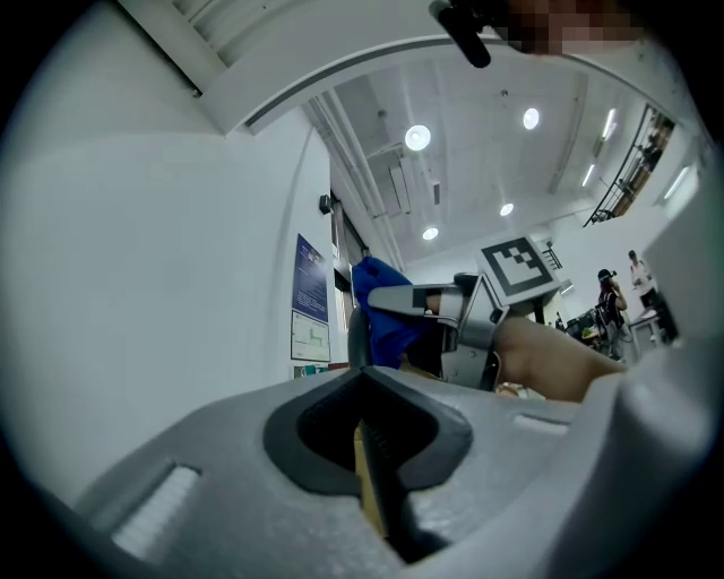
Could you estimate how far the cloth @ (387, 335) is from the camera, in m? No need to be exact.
Approximately 0.17 meters.
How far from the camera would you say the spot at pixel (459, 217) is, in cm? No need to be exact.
503 centimeters from the camera.
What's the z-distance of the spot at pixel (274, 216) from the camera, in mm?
767 millimeters or so.
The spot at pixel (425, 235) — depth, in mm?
About 5582 millimeters from the camera.
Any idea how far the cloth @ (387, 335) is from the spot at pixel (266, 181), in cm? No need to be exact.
Straight line: 100 centimeters.
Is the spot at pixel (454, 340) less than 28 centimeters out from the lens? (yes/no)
yes
